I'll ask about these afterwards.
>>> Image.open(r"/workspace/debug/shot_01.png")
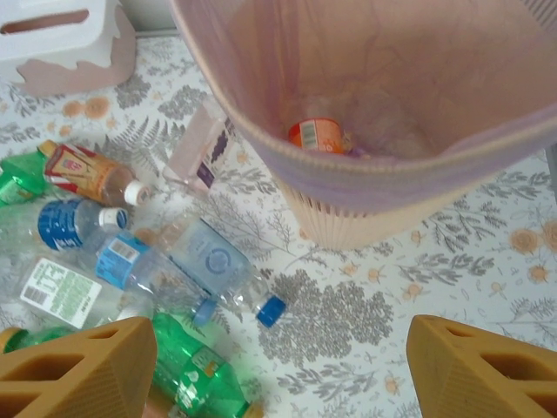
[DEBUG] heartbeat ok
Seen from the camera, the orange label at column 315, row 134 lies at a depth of 35.1 centimeters.
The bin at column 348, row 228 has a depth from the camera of 26.2 centimeters.
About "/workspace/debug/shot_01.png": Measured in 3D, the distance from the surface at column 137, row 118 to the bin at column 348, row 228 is 39.0 centimeters.
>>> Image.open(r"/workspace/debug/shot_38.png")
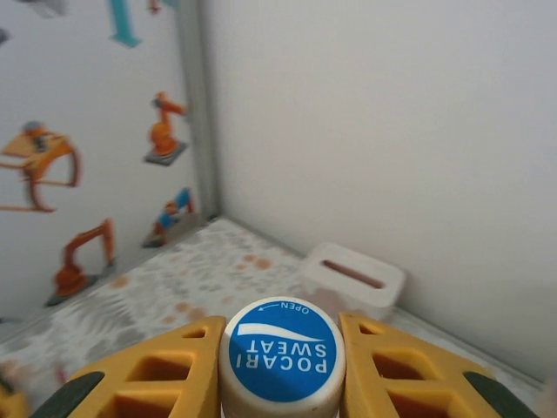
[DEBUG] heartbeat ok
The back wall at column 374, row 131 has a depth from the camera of 62.6 centimeters.
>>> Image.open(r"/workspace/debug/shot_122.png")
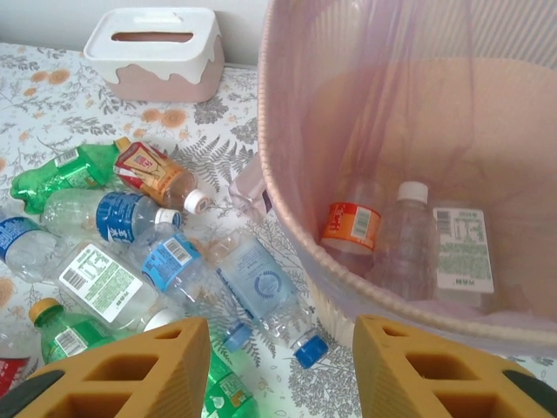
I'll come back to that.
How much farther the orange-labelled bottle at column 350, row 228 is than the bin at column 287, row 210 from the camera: 24.4 centimeters.
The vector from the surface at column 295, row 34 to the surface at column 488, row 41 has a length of 16.7 centimeters.
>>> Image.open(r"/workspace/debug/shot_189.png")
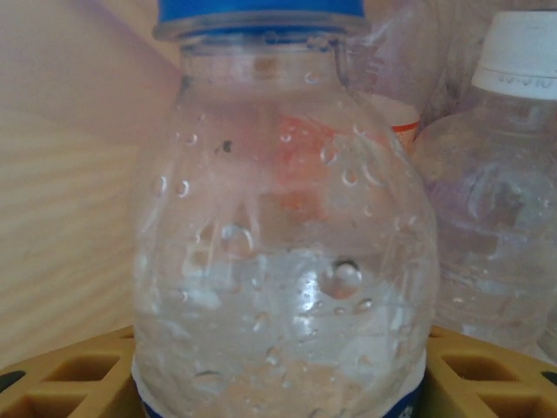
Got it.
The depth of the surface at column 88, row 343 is 7.5 centimeters.
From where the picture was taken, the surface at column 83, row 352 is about 7.2 centimeters away.
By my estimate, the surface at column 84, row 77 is 16.4 centimeters from the camera.
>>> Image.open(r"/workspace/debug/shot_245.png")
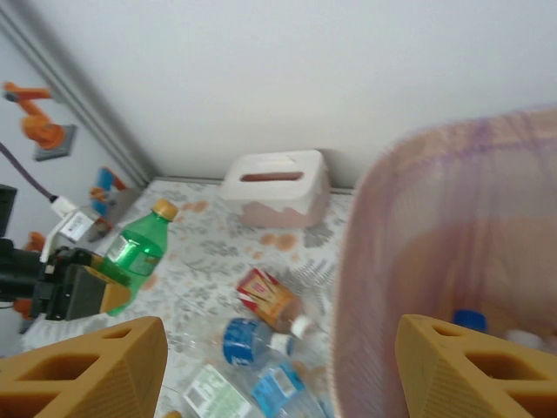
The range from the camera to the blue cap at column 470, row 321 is 33.2 centimeters.
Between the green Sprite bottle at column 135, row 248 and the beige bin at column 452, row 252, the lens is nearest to the beige bin.
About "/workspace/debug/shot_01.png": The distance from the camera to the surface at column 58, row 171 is 42.8 centimeters.
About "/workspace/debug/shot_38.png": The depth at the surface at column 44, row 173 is 66.9 centimeters.
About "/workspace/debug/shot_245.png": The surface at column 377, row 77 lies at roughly 50.6 centimeters from the camera.
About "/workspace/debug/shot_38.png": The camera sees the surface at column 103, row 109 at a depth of 71.1 centimeters.
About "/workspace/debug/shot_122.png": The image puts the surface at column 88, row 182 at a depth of 46.4 centimeters.
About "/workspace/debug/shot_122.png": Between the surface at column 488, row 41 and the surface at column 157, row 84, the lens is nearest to the surface at column 488, row 41.
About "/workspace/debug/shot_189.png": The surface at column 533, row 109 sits 9.4 centimeters from the camera.
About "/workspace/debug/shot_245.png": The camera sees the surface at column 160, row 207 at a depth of 43.3 centimeters.
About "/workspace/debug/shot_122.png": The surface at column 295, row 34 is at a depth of 20.5 centimeters.
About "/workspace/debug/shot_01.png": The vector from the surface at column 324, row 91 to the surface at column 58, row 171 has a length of 35.1 centimeters.
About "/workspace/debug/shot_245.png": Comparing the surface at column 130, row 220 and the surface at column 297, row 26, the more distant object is the surface at column 130, row 220.
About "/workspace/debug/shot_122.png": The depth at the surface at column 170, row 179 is 42.6 centimeters.
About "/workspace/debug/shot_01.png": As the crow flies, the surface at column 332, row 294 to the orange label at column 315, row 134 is 18.5 centimeters.
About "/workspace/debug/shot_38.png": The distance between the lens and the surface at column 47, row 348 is 63.4 centimeters.
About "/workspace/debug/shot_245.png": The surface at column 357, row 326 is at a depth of 20.3 centimeters.
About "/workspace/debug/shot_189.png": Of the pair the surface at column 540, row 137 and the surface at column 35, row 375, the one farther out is the surface at column 540, row 137.
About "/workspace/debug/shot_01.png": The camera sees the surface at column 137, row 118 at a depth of 50.8 centimeters.
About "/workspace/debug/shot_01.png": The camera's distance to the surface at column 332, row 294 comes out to 40.1 centimeters.
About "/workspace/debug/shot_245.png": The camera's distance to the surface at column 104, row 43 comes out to 69.7 centimeters.
